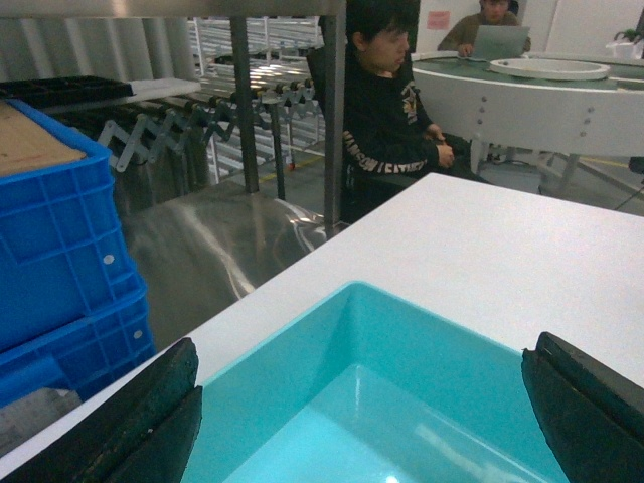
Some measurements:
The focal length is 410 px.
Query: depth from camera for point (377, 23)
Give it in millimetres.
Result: about 1130 mm
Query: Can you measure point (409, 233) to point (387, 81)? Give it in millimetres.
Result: about 767 mm
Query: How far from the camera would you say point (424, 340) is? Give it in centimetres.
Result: about 34.9 cm
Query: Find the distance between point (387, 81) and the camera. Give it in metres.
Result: about 1.264 m
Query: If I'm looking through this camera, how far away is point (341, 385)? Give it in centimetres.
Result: about 39.5 cm
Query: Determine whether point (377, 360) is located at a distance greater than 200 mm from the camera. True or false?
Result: true
